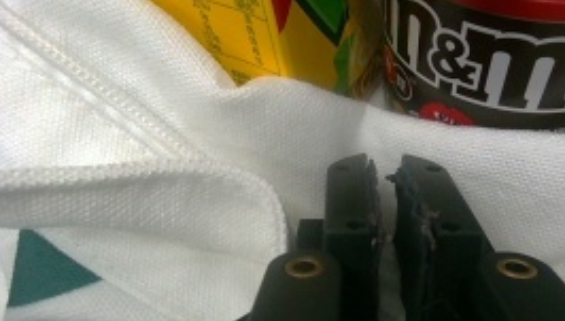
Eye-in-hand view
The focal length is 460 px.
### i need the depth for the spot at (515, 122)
about 3.7 in

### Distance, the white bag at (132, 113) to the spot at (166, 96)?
about 0.3 in

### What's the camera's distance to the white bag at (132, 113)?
about 4.4 in

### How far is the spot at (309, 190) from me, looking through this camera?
about 3.9 in

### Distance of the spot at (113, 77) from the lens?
about 4.4 in

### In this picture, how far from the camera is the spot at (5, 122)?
about 4.4 in

